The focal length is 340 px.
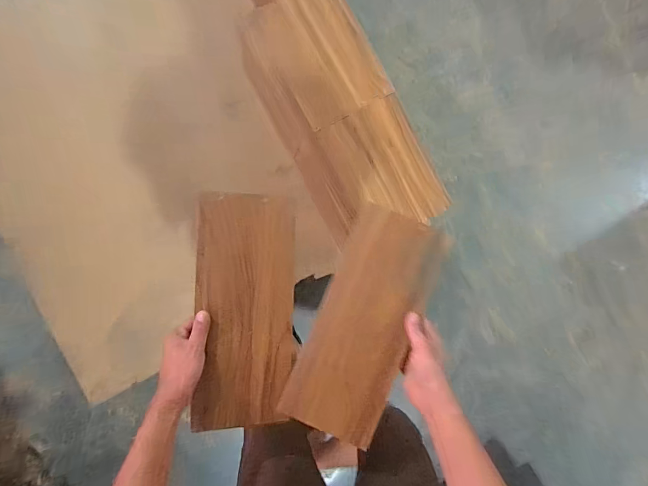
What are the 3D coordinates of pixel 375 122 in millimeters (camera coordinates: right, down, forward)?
(137, -320, 893)

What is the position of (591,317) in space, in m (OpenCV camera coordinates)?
(1.111, 0.311, 1.402)

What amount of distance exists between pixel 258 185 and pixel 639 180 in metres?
1.58

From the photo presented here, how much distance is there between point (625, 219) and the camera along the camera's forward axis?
1460 mm

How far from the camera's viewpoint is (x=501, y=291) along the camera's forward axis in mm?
1361

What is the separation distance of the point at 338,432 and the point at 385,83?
32.71 inches

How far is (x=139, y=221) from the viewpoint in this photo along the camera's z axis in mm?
1096

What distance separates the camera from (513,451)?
51.99 inches

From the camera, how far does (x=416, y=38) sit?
1.28m

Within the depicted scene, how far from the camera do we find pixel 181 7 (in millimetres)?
1044

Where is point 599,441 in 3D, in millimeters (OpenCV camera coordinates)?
(1079, 778, 1321)

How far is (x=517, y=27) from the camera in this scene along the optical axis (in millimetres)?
1397

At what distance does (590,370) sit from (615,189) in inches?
30.41

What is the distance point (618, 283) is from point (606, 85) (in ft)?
2.83

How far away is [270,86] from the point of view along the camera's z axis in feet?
3.00

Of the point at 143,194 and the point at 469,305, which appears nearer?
the point at 143,194

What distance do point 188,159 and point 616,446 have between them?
1.97 meters

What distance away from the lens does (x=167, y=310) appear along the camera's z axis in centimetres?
113.1

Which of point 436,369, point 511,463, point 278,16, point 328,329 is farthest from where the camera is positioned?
point 511,463

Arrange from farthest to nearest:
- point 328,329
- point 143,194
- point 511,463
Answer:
point 511,463
point 143,194
point 328,329

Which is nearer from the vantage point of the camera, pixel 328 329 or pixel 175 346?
pixel 175 346

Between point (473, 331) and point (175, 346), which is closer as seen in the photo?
point (175, 346)

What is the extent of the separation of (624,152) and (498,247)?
0.69m
